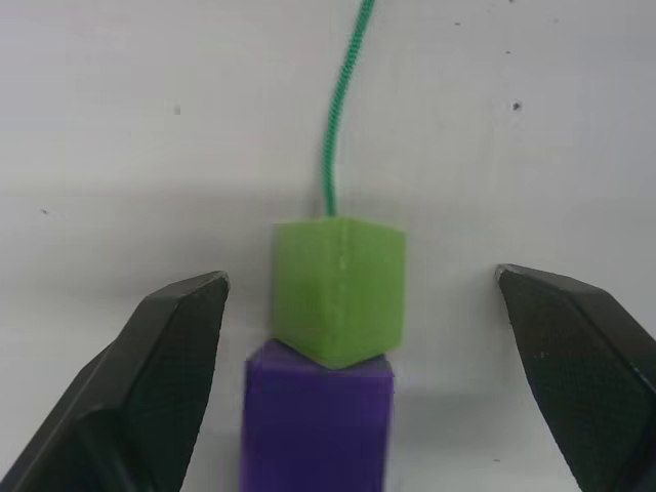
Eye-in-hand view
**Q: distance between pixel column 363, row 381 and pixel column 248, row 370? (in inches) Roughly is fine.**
Roughly 1 inch

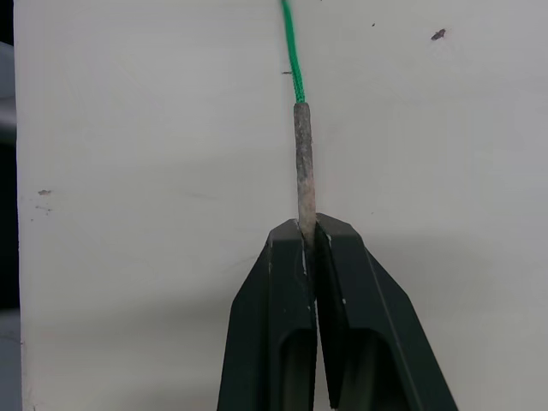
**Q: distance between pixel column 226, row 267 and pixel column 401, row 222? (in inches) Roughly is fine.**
Roughly 2 inches

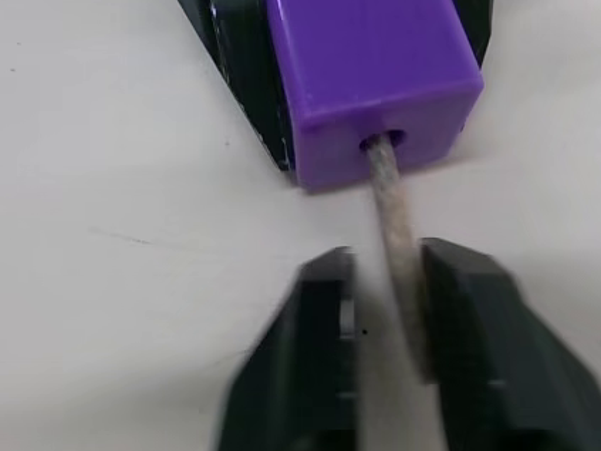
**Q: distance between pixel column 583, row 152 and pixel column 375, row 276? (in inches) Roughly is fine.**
Roughly 2 inches

